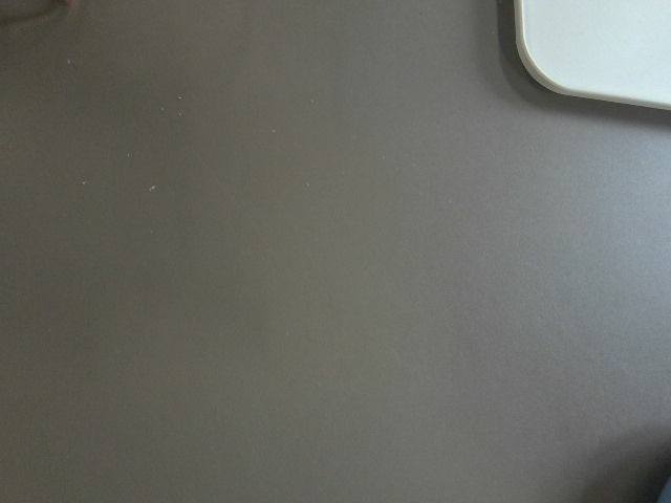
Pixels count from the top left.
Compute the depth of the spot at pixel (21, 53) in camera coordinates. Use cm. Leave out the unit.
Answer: 25.1
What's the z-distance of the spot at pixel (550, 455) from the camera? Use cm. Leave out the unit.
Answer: 27.7
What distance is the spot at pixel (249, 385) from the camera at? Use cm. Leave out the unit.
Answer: 24.7
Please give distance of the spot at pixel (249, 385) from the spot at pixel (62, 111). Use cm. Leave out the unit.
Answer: 17.1
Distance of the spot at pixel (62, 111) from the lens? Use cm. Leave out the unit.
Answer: 25.2
